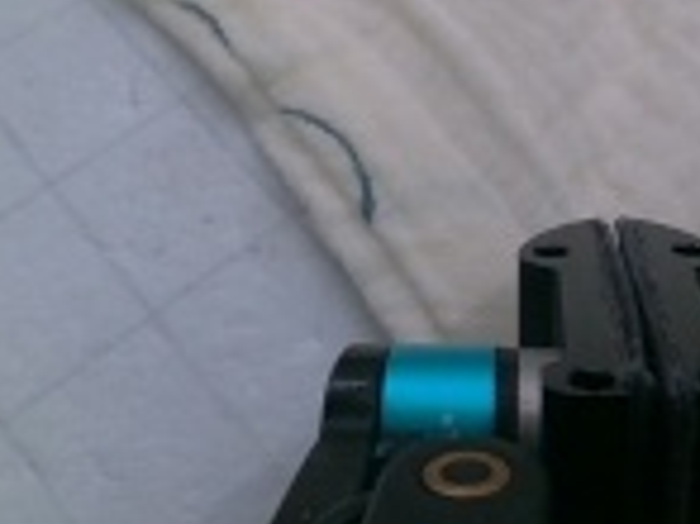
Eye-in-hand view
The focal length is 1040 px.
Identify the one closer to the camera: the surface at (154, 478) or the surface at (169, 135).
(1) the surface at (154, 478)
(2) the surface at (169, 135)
(1) the surface at (154, 478)
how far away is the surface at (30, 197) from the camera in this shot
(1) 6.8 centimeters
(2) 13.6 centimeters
(2) 13.6 centimeters
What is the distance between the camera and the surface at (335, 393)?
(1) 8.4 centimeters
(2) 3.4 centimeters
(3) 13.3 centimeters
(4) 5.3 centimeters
(1) 8.4 centimeters
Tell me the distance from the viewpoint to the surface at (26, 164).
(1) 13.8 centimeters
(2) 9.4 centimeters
(1) 13.8 centimeters
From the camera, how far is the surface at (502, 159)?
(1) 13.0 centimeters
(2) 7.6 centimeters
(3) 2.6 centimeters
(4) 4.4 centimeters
(1) 13.0 centimeters
